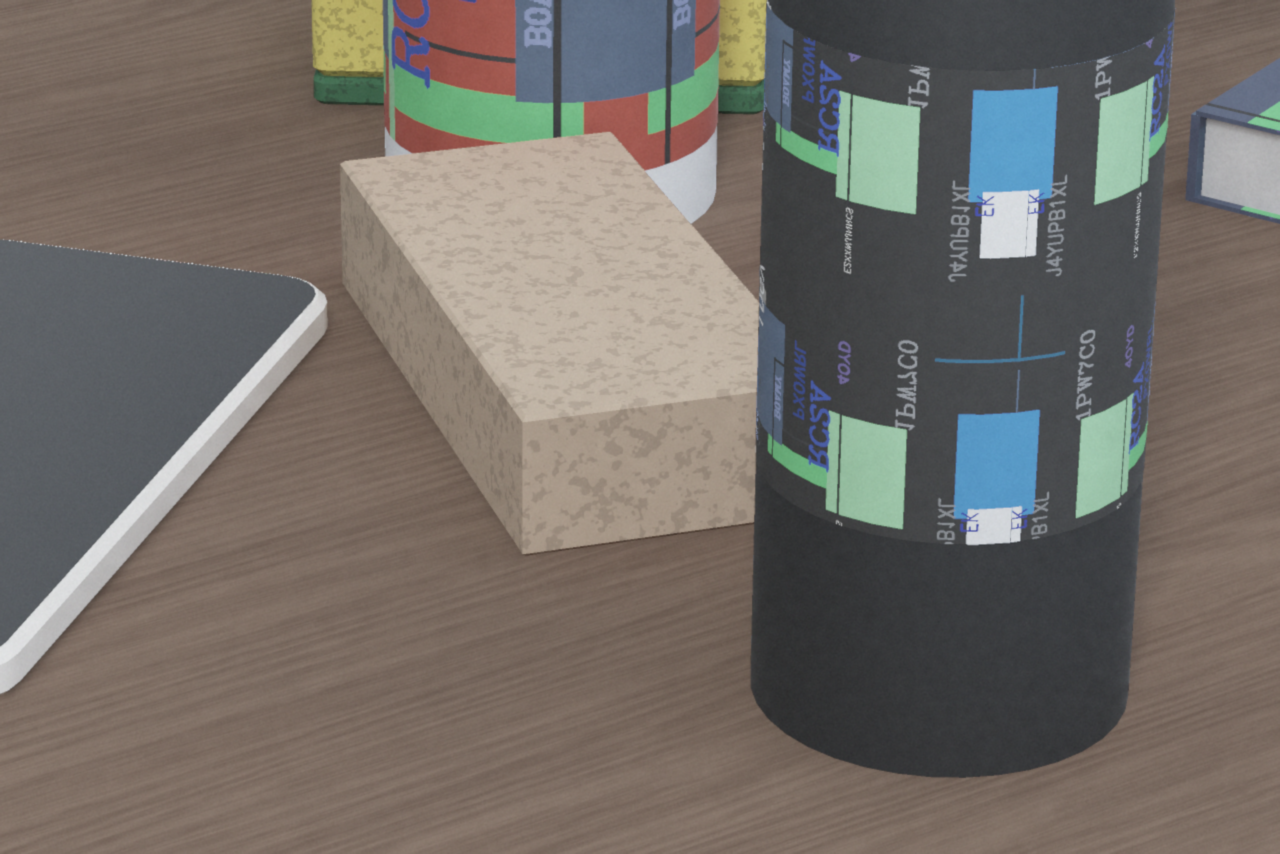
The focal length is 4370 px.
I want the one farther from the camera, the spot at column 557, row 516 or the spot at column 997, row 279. The spot at column 557, row 516
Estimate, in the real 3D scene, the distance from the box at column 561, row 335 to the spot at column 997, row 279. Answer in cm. About 13.6 cm
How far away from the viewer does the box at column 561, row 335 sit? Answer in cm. About 75.0 cm
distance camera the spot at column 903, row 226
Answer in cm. About 62.9 cm
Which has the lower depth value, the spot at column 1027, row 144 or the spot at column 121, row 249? The spot at column 1027, row 144
